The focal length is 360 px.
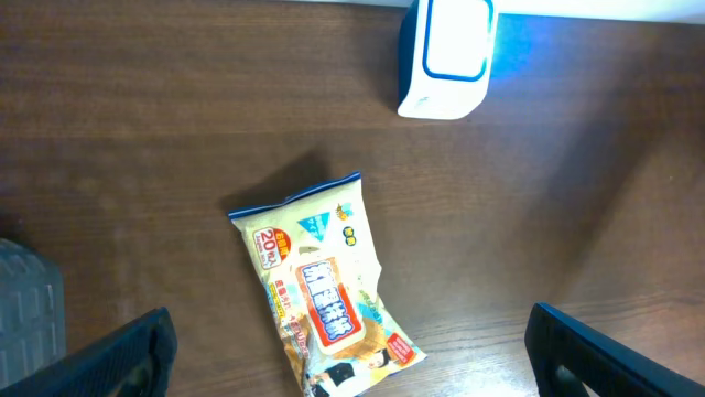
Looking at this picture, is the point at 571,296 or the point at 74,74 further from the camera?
the point at 571,296

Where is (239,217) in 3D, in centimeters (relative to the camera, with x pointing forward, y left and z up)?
(36.0, 11.5, -1.8)

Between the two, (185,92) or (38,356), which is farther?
(185,92)

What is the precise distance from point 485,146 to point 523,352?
0.864ft

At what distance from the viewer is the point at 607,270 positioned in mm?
486

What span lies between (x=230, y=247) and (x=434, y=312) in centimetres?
24.3

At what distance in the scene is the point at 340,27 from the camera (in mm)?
422

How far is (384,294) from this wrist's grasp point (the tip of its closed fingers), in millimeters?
323

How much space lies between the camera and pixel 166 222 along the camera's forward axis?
35.9 cm

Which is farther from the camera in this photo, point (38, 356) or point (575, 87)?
point (575, 87)

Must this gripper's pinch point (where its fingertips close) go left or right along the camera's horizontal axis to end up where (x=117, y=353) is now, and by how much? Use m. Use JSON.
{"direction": "left", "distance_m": 0.048}

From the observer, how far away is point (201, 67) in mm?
379

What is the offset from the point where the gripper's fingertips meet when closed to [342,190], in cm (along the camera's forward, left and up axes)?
(26.8, 1.1, 4.3)

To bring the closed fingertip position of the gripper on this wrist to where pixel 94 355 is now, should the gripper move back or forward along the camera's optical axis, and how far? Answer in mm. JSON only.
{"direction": "back", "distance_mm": 27}

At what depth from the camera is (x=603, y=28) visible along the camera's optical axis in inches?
20.55

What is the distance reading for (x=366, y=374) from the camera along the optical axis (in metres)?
0.337

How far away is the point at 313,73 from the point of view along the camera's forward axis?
40.9cm

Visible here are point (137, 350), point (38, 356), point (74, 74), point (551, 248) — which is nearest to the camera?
point (137, 350)

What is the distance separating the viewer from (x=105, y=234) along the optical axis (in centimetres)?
34.5

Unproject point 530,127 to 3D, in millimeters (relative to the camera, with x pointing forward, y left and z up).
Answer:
(475, -235, 96)

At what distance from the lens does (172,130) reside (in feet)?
1.205

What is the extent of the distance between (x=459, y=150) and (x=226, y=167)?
0.277 meters

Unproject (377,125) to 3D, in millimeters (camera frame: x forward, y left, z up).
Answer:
(422, -27, 88)

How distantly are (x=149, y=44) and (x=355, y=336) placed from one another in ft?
1.198

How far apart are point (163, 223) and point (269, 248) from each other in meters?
0.111

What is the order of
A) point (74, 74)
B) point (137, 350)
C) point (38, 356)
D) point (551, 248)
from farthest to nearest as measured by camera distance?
point (551, 248) > point (74, 74) > point (38, 356) > point (137, 350)

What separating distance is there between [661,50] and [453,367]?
573 mm
